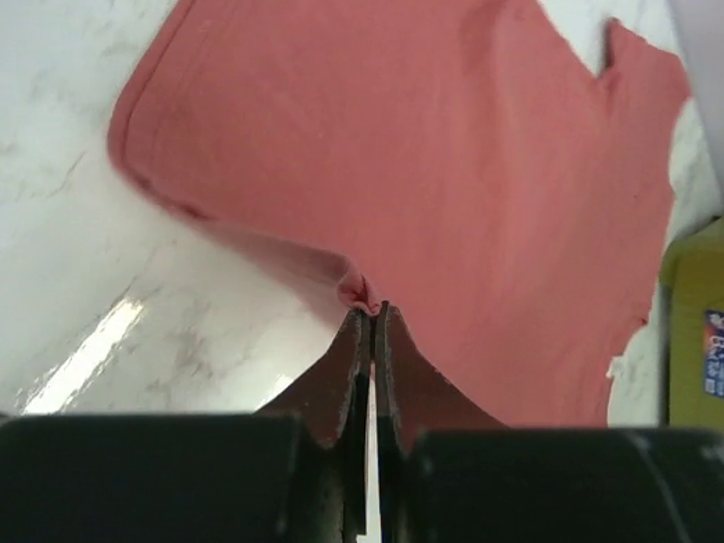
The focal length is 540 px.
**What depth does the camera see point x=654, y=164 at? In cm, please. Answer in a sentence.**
The z-distance from the camera to point x=654, y=164 is 63.7 cm.

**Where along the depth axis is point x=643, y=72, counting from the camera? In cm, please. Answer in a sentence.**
Measured from the camera, point x=643, y=72 is 59.0 cm away.

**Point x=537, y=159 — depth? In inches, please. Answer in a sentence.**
The z-distance from the camera to point x=537, y=159 is 19.5 in.

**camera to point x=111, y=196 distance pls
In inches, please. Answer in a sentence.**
The depth of point x=111, y=196 is 11.5 in.

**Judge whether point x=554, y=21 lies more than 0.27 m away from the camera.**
yes

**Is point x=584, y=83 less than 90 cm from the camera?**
yes

